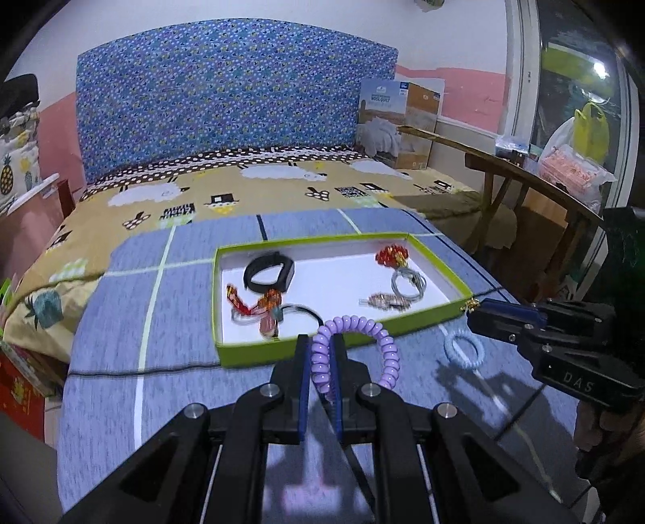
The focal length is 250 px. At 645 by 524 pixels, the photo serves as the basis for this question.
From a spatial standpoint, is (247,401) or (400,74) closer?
(247,401)

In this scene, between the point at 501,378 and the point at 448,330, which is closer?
the point at 501,378

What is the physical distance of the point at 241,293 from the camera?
270 millimetres

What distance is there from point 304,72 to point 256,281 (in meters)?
1.406

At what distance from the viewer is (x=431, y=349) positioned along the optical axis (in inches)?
9.04

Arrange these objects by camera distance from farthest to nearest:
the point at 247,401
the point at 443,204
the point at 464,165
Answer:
the point at 464,165, the point at 443,204, the point at 247,401

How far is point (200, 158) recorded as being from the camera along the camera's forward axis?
107.6 cm

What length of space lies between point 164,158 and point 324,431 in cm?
142.4

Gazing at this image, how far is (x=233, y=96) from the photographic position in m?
0.999

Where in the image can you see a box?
[397, 121]

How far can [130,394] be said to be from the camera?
5.93 inches

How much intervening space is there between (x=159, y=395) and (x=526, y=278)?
1442 millimetres

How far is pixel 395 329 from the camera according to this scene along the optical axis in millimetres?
232

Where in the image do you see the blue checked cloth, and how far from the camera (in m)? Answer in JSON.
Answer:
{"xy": [169, 363], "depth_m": 0.187}

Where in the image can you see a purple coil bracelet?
(387, 347)

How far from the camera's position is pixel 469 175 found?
3.707 ft

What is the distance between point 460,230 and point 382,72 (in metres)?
1.272

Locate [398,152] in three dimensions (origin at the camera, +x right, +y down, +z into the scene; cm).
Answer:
(42.7, -67.0, 117.2)

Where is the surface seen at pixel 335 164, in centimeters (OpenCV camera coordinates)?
(8.3, -56.0, 114.6)

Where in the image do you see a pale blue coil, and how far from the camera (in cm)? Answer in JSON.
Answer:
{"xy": [464, 351], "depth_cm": 22.9}

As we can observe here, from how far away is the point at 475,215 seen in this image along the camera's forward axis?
2.603 ft
